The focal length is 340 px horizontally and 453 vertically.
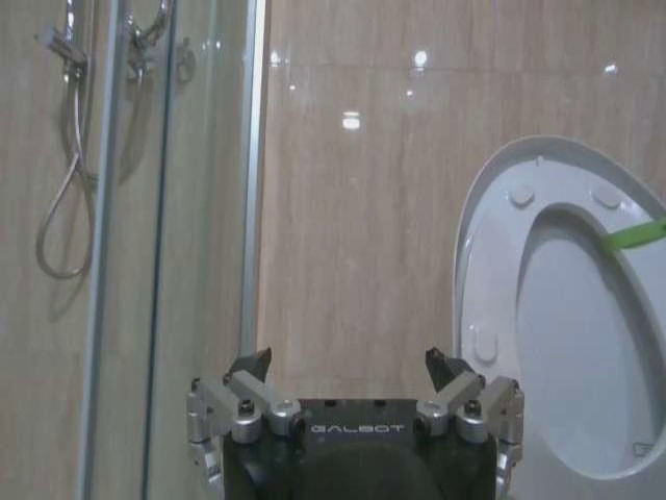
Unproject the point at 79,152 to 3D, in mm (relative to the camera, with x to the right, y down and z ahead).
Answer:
(-719, -207, 943)

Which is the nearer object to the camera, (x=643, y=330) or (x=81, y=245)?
(x=643, y=330)

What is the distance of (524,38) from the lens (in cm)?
90.1

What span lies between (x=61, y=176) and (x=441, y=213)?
106.0cm

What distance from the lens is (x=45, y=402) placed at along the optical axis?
2.770ft

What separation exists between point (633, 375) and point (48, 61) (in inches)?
56.07

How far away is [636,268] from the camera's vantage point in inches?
20.68

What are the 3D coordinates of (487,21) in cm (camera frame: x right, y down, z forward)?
(40.9, -46.8, 91.5)

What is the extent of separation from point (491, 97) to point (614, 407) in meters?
0.615

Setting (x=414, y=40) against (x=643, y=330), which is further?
(x=414, y=40)

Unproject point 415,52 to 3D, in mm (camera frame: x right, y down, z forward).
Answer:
(217, -409, 928)

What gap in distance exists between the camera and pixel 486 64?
2.973 feet

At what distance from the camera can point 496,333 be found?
1.648 feet

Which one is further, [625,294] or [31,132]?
[31,132]

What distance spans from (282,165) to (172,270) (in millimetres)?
449

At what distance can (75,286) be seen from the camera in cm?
92.4

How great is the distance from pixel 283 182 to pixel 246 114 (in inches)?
6.47

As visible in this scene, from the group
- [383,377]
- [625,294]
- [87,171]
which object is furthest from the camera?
[87,171]

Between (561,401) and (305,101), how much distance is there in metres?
0.783

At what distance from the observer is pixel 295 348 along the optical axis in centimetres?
88.4

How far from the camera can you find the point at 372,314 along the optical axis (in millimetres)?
873

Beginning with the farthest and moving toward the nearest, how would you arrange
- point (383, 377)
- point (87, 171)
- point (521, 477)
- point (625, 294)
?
1. point (87, 171)
2. point (383, 377)
3. point (625, 294)
4. point (521, 477)

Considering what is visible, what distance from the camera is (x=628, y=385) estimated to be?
52.1cm
